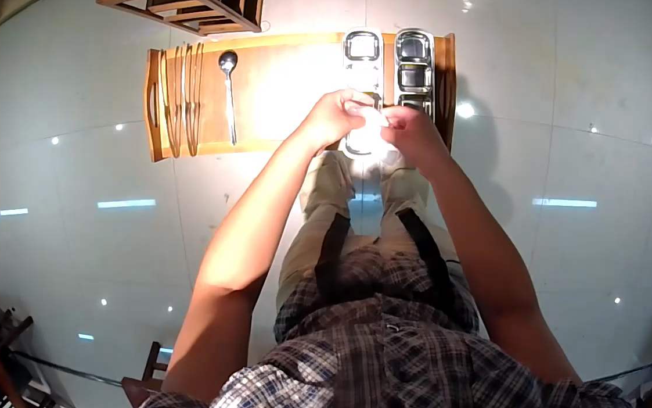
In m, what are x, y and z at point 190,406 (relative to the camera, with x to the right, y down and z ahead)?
(-0.097, 0.136, 0.204)

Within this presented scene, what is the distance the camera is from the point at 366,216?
1.433m

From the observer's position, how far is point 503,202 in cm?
135.8

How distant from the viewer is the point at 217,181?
1457mm

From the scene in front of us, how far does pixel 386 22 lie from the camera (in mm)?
1279

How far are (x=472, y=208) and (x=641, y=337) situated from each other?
2622mm

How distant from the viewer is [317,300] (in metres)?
0.443

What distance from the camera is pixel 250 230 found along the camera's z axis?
15.29 inches

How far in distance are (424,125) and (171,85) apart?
564 mm

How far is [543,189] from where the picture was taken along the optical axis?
134.9 cm

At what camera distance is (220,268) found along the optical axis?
14.45 inches

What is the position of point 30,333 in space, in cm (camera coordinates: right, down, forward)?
(-232.1, 91.4, 189.7)

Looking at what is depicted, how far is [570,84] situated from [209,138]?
1449 millimetres

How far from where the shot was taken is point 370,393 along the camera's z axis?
206 mm

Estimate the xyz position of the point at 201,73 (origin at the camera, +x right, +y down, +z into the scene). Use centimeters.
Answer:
(-27.5, -28.7, 71.3)
